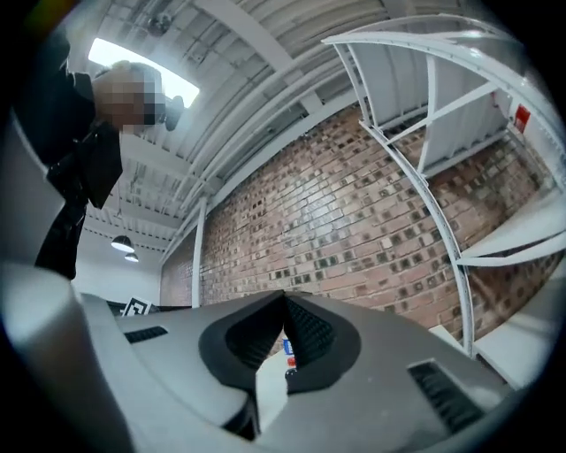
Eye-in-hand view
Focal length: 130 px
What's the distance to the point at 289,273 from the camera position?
Approx. 0.85m

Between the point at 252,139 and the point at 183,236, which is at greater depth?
The point at 183,236

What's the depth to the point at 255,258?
Approx. 1.09m

